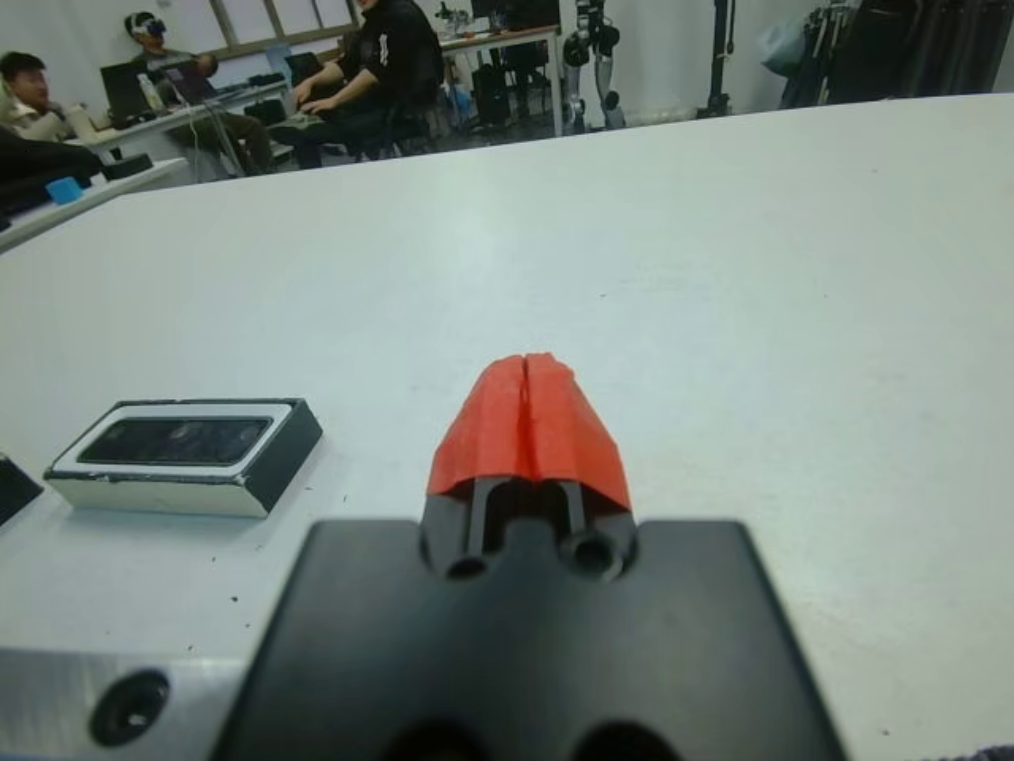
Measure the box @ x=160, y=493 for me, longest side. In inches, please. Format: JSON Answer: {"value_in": 4.3}
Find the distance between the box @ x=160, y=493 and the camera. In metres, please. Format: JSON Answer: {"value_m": 0.184}
